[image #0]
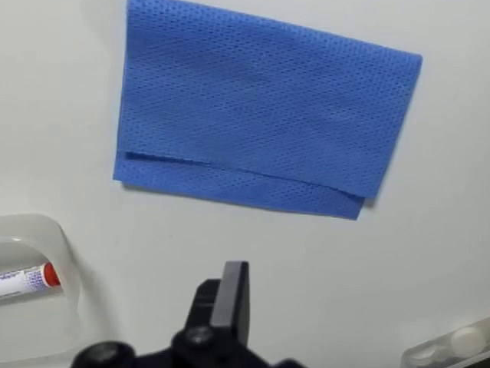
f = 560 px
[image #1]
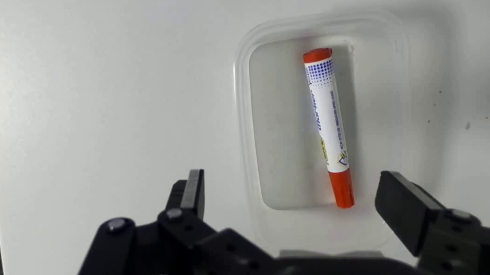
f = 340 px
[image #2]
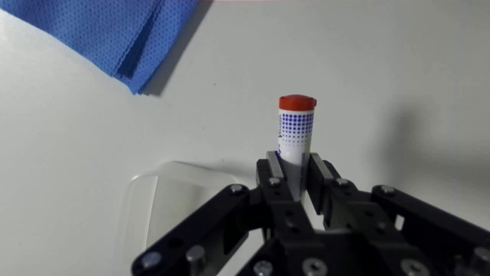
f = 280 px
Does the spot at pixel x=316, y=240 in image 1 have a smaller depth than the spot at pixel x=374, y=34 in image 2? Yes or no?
no
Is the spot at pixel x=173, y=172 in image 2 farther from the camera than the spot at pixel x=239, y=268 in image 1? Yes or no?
yes
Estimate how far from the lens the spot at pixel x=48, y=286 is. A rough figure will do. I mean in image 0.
0.44 m
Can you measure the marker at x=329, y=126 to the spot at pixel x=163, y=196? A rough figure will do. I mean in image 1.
0.15 m
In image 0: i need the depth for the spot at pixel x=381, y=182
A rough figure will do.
0.42 m
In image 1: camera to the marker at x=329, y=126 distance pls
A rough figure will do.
0.26 m
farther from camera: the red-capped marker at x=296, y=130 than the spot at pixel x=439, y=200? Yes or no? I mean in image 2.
no
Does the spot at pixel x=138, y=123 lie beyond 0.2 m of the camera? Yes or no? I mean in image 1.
yes
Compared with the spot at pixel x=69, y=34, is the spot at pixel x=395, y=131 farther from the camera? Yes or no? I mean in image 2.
yes
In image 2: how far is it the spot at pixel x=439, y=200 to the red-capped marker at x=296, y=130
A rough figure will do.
0.24 m
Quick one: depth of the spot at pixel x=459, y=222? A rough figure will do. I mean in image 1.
0.12 m
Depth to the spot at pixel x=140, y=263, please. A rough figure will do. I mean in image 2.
0.08 m
